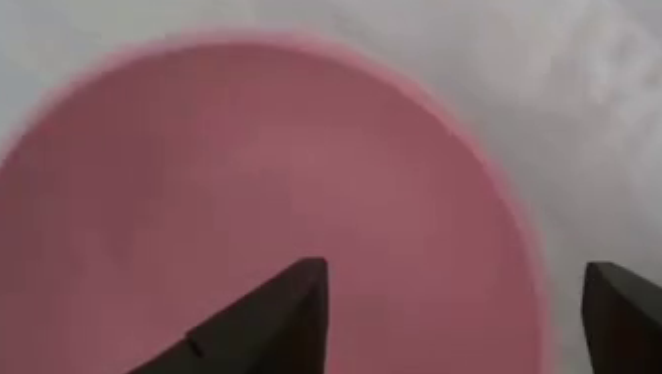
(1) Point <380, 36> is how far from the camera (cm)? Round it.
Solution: 22 cm
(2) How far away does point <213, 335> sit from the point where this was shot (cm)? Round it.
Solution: 8 cm
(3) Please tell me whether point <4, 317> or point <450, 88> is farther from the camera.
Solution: point <450, 88>
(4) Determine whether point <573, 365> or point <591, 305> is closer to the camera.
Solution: point <591, 305>
